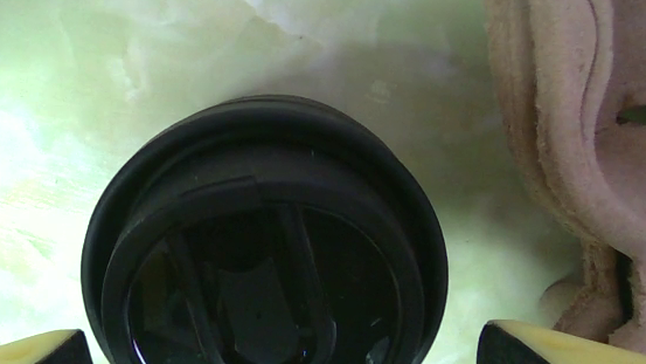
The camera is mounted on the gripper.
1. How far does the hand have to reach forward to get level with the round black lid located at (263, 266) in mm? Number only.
8
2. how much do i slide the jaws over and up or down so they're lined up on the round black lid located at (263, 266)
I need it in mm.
left by 4 / up by 14
